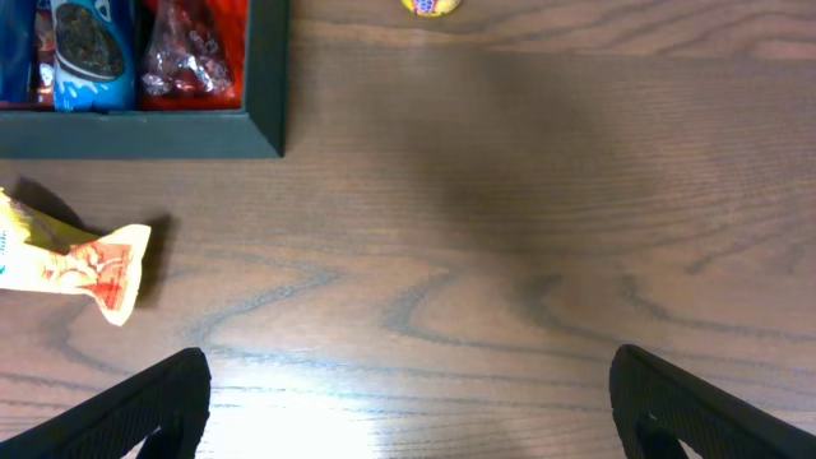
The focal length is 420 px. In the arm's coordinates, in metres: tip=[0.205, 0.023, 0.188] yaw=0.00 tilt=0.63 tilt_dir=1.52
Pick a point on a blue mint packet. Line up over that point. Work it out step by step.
Blue mint packet: pixel (94, 78)
Where the gripper would land: (393, 335)
Gap right in the image ≈ -0.180 m
Gap up in the image ≈ 0.149 m
Image right, in the arm's axes = (cos(yaw), sin(yaw)) = (cos(0.00), sin(0.00)) = (1.000, 0.000)
Image up, in the arm's axes = (-sin(yaw), cos(yaw)) = (0.000, 1.000)
Move = gap right × image right + gap up × image up = -0.180 × (1.000, 0.000) + 0.149 × (0.000, 1.000) = (-0.180, 0.149) m
New position = tip + move = (0.205, 0.023) + (-0.180, 0.149) = (0.025, 0.172) m
Distance to move = √((-0.180)² + 0.149²) = 0.234 m
Already lined up (within 0.02 m)? 0.234 ≥ 0.02, so no
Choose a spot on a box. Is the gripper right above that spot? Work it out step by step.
Box: pixel (225, 134)
Where the gripper would land: (393, 335)
Gap right in the image ≈ -0.108 m
Gap up in the image ≈ 0.124 m
Image right, in the arm's axes = (cos(yaw), sin(yaw)) = (cos(0.00), sin(0.00)) = (1.000, 0.000)
Image up, in the arm's axes = (-sin(yaw), cos(yaw)) = (0.000, 1.000)
Move = gap right × image right + gap up × image up = -0.108 × (1.000, 0.000) + 0.124 × (0.000, 1.000) = (-0.108, 0.124) m
New position = tip + move = (0.205, 0.023) + (-0.108, 0.124) = (0.097, 0.147) m
Distance to move = √((-0.108)² + 0.124²) = 0.164 m
Lined up (within 0.02 m)? 0.164 ≥ 0.02, so no
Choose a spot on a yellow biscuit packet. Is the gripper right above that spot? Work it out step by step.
Yellow biscuit packet: pixel (97, 272)
Where the gripper would land: (393, 335)
Gap right in the image ≈ -0.190 m
Gap up in the image ≈ 0.039 m
Image right, in the arm's axes = (cos(yaw), sin(yaw)) = (cos(0.00), sin(0.00)) = (1.000, 0.000)
Image up, in the arm's axes = (-sin(yaw), cos(yaw)) = (0.000, 1.000)
Move = gap right × image right + gap up × image up = -0.190 × (1.000, 0.000) + 0.039 × (0.000, 1.000) = (-0.190, 0.039) m
New position = tip + move = (0.205, 0.023) + (-0.190, 0.039) = (0.015, 0.062) m
Distance to move = √((-0.190)² + 0.039²) = 0.194 m
Lined up (within 0.02 m)? 0.194 ≥ 0.02, so no
